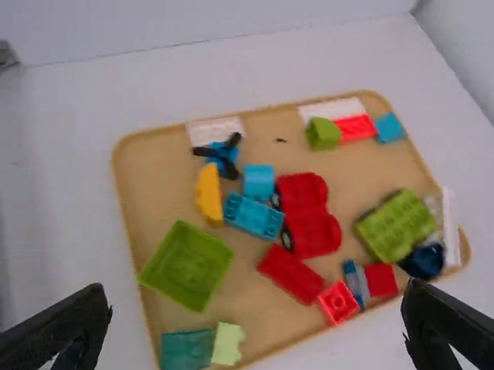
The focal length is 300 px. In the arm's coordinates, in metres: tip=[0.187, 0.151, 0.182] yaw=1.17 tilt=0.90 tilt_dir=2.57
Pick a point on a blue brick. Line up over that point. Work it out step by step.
Blue brick: at (186, 350)
Spot straight below the gripper: (208, 315)
Offset right in the image ≈ -0.019 m
Offset up in the image ≈ -0.030 m
Image right, in the arm's axes = (cos(yaw), sin(yaw)) = (cos(1.17), sin(1.17)) = (0.390, 0.921)
Image up, in the arm's axes = (-sin(yaw), cos(yaw)) = (-0.921, 0.390)
Move = offset right × image right + offset up × image up = -0.019 × (0.390, 0.921) + (-0.030) × (-0.921, 0.390) = (0.020, -0.029) m
New position = tip + move = (0.187, 0.151) + (0.020, -0.029) = (0.207, 0.122) m
Distance to move = √(0.020² + (-0.029)²) = 0.035 m
Lined up before the move (within 0.02 m)? 0.035 ≥ 0.02, so no
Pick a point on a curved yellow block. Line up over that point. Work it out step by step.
Curved yellow block: at (208, 193)
Spot straight below the gripper: (208, 315)
Offset right in the image ≈ -0.008 m
Offset up in the image ≈ 0.114 m
Image right, in the arm's axes = (cos(yaw), sin(yaw)) = (cos(1.17), sin(1.17)) = (0.390, 0.921)
Image up, in the arm's axes = (-sin(yaw), cos(yaw)) = (-0.921, 0.390)
Move = offset right × image right + offset up × image up = -0.008 × (0.390, 0.921) + 0.114 × (-0.921, 0.390) = (-0.108, 0.037) m
New position = tip + move = (0.187, 0.151) + (-0.108, 0.037) = (0.079, 0.188) m
Distance to move = √((-0.108)² + 0.037²) = 0.114 m
Lined up before the move (within 0.02 m)? 0.114 ≥ 0.02, so no
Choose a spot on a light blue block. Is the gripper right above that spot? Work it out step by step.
Light blue block: at (390, 130)
Spot straight below the gripper: (208, 315)
Offset right in the image ≈ 0.225 m
Offset up in the image ≈ 0.225 m
Image right, in the arm's axes = (cos(yaw), sin(yaw)) = (cos(1.17), sin(1.17)) = (0.390, 0.921)
Image up, in the arm's axes = (-sin(yaw), cos(yaw)) = (-0.921, 0.390)
Move = offset right × image right + offset up × image up = 0.225 × (0.390, 0.921) + 0.225 × (-0.921, 0.390) = (-0.119, 0.295) m
New position = tip + move = (0.187, 0.151) + (-0.119, 0.295) = (0.068, 0.446) m
Distance to move = √((-0.119)² + 0.295²) = 0.318 m
Lined up (within 0.02 m)? 0.318 ≥ 0.02, so no
